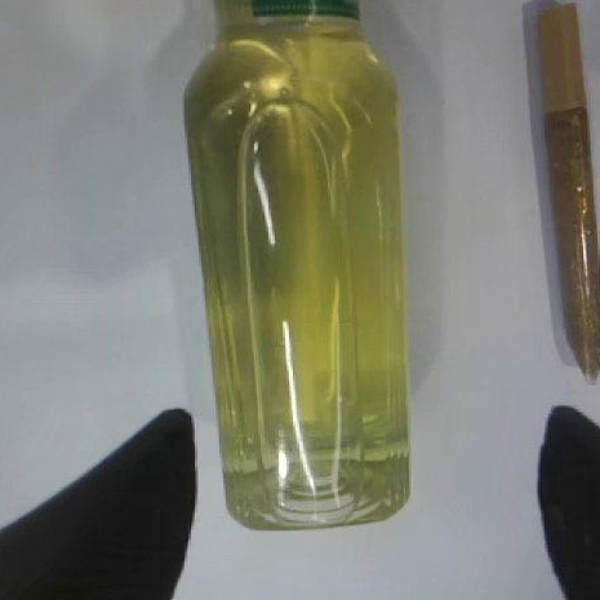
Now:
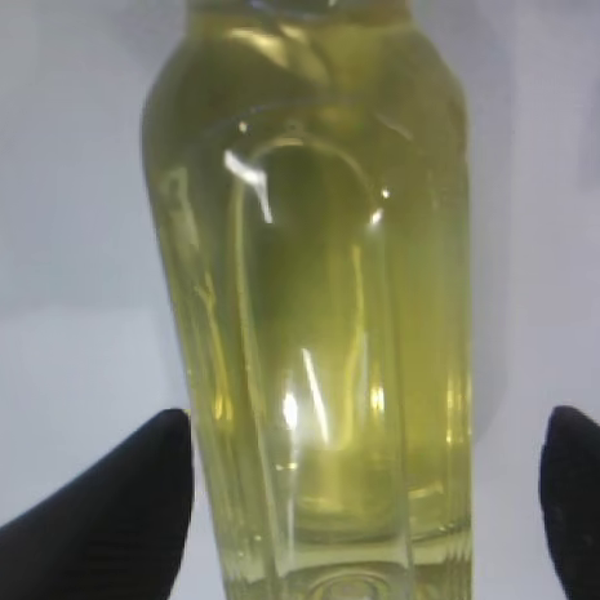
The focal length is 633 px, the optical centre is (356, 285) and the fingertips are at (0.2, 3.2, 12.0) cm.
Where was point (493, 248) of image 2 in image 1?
[430, 220]
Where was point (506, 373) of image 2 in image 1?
[444, 325]
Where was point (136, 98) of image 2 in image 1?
[172, 92]
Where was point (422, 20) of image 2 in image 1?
[372, 42]
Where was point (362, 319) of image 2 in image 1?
[328, 256]
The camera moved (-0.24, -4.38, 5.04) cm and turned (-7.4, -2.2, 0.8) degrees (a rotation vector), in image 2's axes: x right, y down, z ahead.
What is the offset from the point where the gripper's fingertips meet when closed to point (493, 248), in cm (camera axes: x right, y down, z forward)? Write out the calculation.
In image 1: (430, 220)
Lens distortion: small
Corrected for the turn = (430, 220) rotated by (7.4, 2.2, -0.8) degrees = (455, 134)
Parallax in y = 134 − 248 = -114 px
Pixels from centre = 134 − 285 = -151 px
Depth = (focal length × move down − pixels from centre × move ahead) ÷ parallax = (633 × (-4.38) − (-151) × 5.04) ÷ (-114) = (-2772.54 − (-761.04)) ÷ (-114) = -2011.5 ÷ (-114) = 17.6 cm
Right of the camera = (x − centre x) × depth ÷ focal length = (493 − 356) × 17.6 ÷ 633 = 3.8 cm
Down from the camera = (y − centre y) × depth ÷ focal length = (248 − 285) × 17.6 ÷ 633 = -1.0 cm
From the fingertips = (right, down, depth) − fingertips = (3.8, -1.0, 17.6) − (0.2, 3.2, 12.0) = (3.6, -4.2, 5.6) cm
Is that point where the fingertips would close? no
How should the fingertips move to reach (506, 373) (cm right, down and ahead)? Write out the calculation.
In image 1: (444, 325)
Lens distortion: small
Corrected for the turn = (444, 325) rotated by (7.4, 2.2, -0.8) degrees = (469, 242)
Parallax in y = 242 − 373 = -131 px
Pixels from centre = 242 − 285 = -43 px
Depth = (focal length × move down − pixels from centre × move ahead) ÷ parallax = (633 × (-4.38) − (-43) × 5.04) ÷ (-131) = (-2772.54 − (-216.72)) ÷ (-131) = -2555.82 ÷ (-131) = 19.5 cm
Right of the camera = (x − centre x) × depth ÷ focal length = (506 − 356) × 19.5 ÷ 633 = 4.6 cm
Down from the camera = (y − centre y) × depth ÷ focal length = (373 − 285) × 19.5 ÷ 633 = 2.7 cm
From the fingertips = (right, down, depth) − fingertips = (4.6, 2.7, 19.5) − (0.2, 3.2, 12.0) = (4.4, -0.5, 7.5) cm
Is that point where the fingertips would close? no
